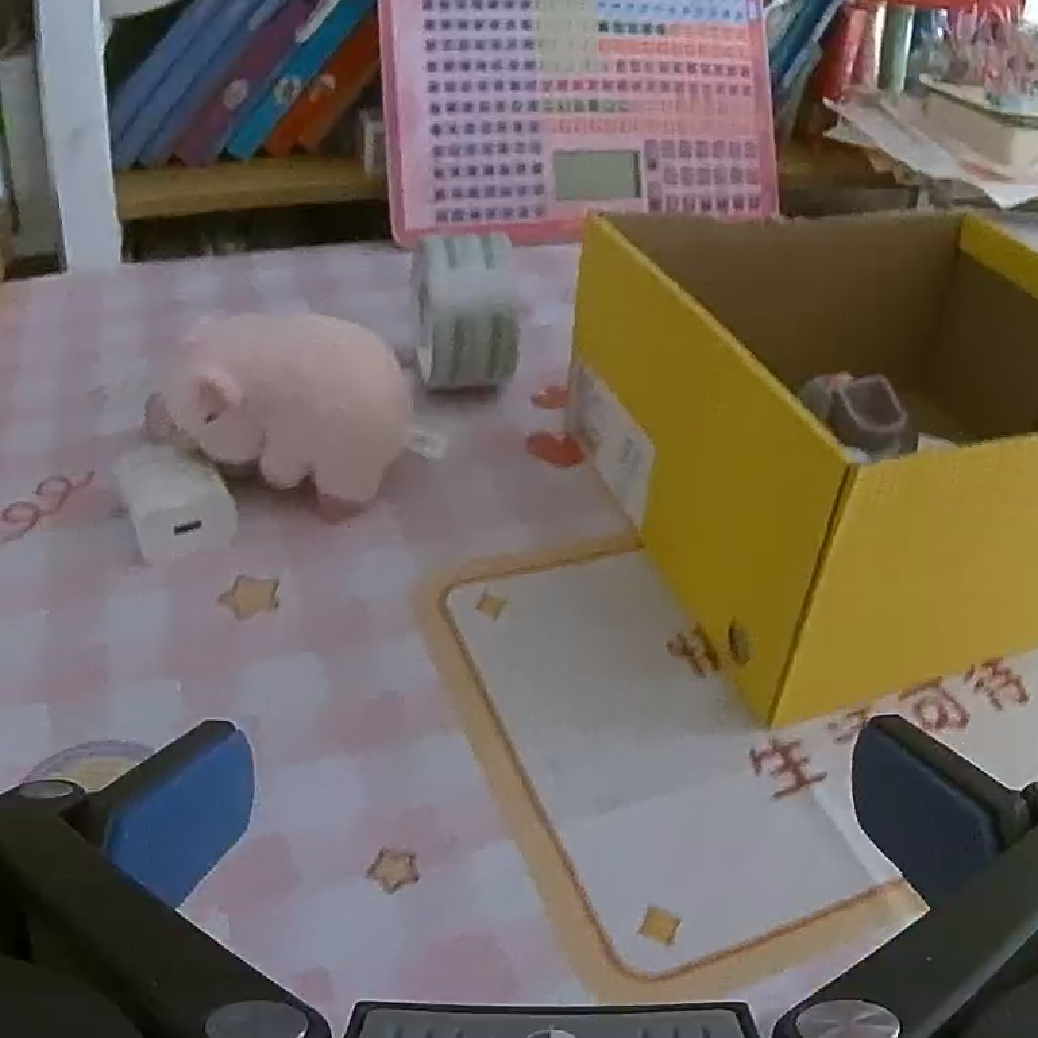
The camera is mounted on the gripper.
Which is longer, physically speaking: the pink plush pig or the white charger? The pink plush pig
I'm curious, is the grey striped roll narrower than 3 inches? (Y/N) Y
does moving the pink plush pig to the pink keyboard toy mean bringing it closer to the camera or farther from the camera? Farther
